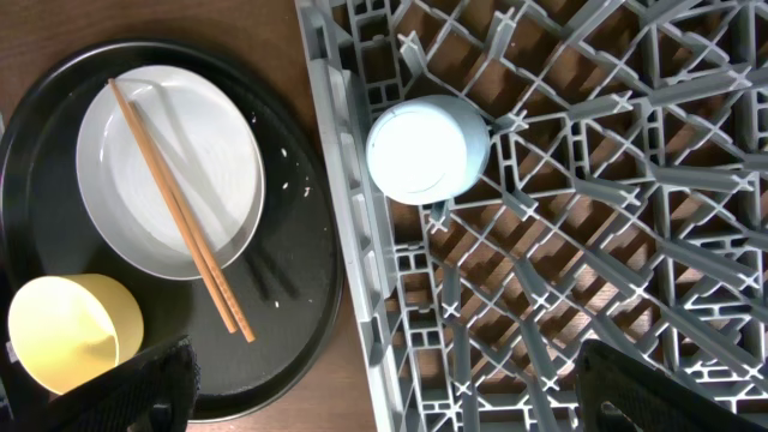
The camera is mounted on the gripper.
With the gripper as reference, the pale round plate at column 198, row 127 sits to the left.
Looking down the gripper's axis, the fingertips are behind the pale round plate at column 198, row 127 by 10.7 in.
